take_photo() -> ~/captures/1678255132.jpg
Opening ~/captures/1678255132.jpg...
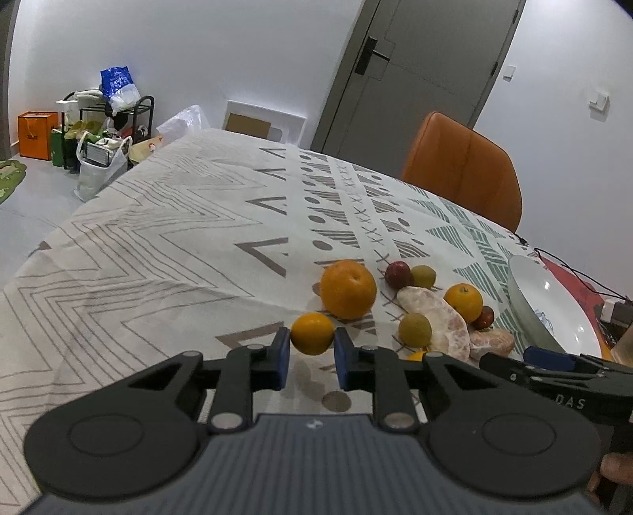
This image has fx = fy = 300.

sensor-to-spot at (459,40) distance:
1.16 metres.
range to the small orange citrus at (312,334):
0.14 metres.
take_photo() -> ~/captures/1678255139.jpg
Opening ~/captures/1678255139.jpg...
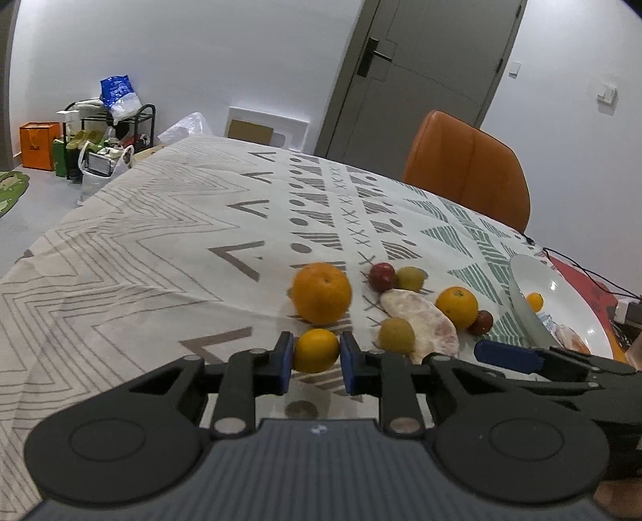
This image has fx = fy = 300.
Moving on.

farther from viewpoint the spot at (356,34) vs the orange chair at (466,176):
The spot at (356,34).
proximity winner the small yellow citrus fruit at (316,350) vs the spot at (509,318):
The small yellow citrus fruit at (316,350).
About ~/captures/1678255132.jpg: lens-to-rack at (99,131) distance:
1.26 metres.
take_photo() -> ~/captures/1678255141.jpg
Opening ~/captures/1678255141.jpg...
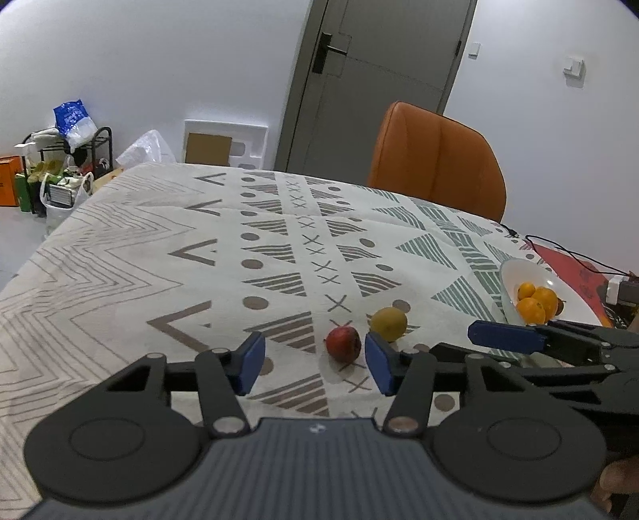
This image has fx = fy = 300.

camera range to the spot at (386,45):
1.23 metres.
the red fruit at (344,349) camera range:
0.19 metres.
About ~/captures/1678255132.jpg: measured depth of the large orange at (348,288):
0.20 metres.
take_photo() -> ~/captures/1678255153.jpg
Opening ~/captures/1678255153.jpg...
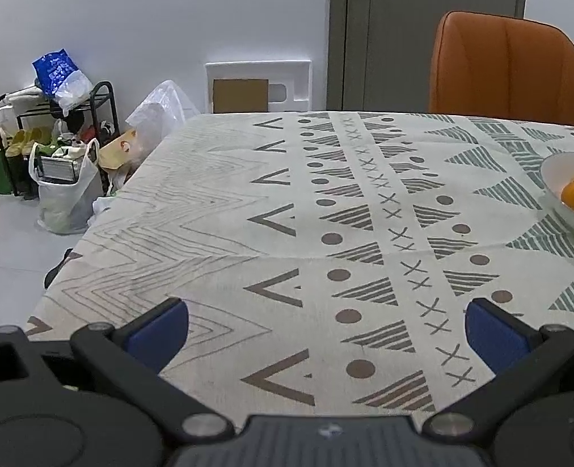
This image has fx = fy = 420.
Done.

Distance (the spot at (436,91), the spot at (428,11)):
1.08 metres.
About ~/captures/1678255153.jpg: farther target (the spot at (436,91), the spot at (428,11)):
The spot at (428,11).
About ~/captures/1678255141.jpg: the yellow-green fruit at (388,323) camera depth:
0.21 metres.
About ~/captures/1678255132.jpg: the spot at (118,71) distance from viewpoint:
1.13 metres.
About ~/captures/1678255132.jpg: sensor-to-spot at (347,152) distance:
1.64 metres.
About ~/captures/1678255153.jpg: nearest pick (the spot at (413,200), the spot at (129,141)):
The spot at (413,200).
